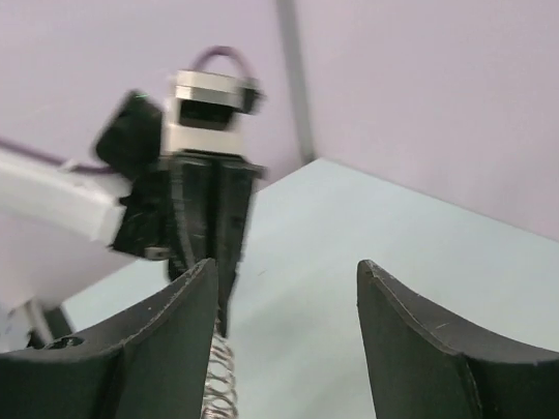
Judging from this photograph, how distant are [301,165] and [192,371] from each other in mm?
1034

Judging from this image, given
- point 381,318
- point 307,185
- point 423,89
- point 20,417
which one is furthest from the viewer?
point 307,185

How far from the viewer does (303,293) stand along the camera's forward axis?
676mm

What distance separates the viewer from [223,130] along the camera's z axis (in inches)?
11.88

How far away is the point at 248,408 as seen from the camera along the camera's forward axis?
522 millimetres

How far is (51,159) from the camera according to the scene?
0.382m

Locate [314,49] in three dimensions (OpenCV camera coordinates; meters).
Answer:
(0.079, -0.365, 0.929)

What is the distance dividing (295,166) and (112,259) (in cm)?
52.4

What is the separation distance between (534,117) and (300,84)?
1.778 feet

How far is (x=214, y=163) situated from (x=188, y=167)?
19 millimetres

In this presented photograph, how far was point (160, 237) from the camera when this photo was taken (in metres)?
0.328

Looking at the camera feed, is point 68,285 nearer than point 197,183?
No

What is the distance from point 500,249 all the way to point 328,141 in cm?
51.1

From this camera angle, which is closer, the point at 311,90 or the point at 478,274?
the point at 478,274

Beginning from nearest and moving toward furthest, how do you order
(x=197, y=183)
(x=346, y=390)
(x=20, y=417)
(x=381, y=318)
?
(x=20, y=417)
(x=381, y=318)
(x=197, y=183)
(x=346, y=390)

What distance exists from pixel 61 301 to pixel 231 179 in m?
0.722

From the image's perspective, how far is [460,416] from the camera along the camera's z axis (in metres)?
0.059

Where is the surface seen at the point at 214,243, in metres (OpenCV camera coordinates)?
(-0.046, 0.024, 0.288)

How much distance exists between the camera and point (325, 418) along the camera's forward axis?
0.492m

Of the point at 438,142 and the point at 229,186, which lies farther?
the point at 438,142

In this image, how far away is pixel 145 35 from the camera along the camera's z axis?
0.769 meters

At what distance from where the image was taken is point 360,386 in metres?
0.518

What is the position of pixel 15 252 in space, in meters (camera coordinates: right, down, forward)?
(-0.491, 0.081, 0.754)
